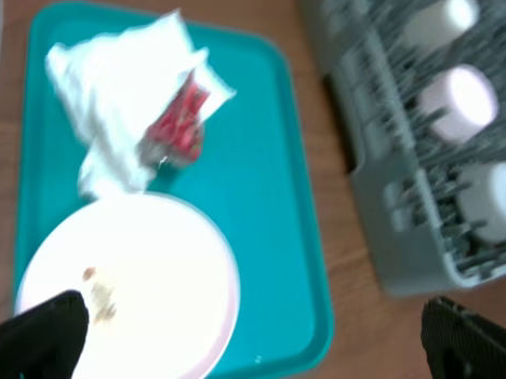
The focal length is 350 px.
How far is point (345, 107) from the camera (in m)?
0.479
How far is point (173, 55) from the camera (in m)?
0.412
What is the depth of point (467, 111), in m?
0.498
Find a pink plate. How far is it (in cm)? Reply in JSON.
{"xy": [141, 237], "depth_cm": 33.8}
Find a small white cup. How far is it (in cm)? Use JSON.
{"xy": [498, 201], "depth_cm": 46.0}
